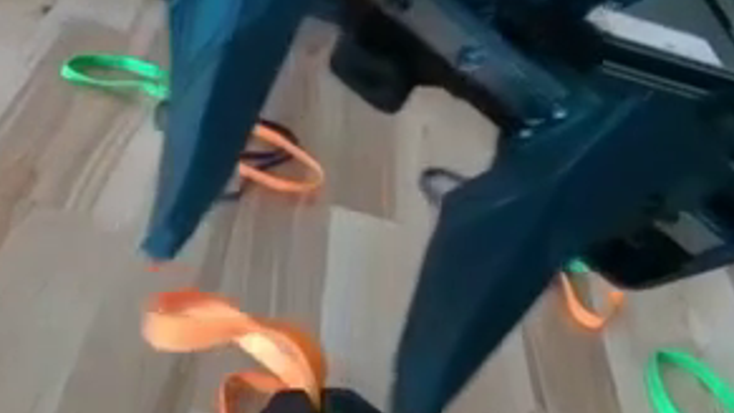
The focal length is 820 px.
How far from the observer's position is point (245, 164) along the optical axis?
402 millimetres

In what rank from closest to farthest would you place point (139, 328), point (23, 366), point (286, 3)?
point (286, 3), point (23, 366), point (139, 328)

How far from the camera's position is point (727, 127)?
0.569 ft

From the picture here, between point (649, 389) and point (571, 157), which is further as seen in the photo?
point (649, 389)

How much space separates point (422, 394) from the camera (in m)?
0.14

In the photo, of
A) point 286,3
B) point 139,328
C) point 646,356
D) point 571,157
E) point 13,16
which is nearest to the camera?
point 286,3

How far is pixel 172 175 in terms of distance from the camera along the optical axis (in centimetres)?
13.3

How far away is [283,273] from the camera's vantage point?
13.81 inches

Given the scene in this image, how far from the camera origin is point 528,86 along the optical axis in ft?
0.61

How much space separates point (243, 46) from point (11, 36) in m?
0.34

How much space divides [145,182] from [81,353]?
109mm

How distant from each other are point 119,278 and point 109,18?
0.22 m

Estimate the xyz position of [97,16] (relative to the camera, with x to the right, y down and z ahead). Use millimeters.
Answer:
(-159, -112, 473)

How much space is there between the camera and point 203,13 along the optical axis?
152mm

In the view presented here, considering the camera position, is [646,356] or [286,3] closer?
[286,3]

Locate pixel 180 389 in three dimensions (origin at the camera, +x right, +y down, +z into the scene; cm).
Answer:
(-6.7, 6.5, 28.2)

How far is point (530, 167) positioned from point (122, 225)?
8.47 inches

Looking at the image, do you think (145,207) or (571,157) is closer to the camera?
(571,157)

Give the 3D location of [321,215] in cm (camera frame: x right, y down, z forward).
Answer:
(-2.3, 0.5, 39.3)

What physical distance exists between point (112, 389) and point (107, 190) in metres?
0.11

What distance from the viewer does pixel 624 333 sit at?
1.297 feet

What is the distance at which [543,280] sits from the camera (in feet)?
0.51

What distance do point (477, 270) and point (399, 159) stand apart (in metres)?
0.30
